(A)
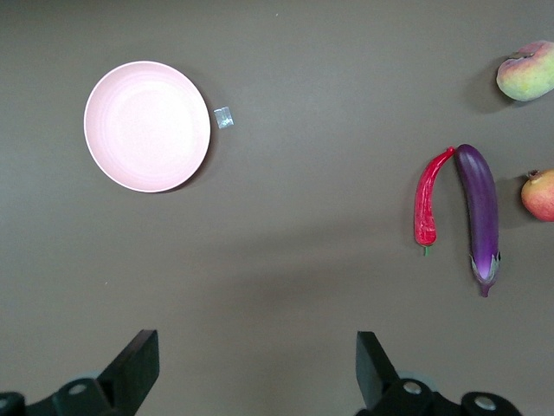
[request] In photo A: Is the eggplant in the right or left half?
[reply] right
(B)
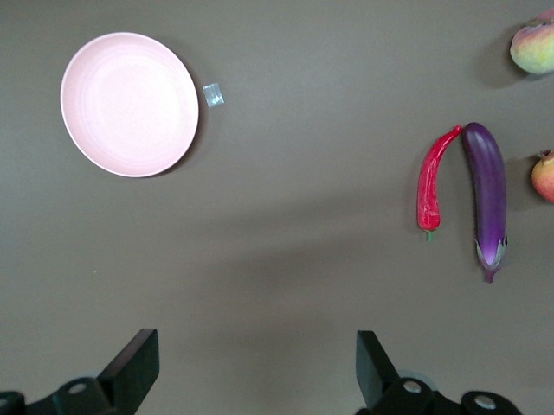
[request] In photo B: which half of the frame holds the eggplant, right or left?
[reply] right
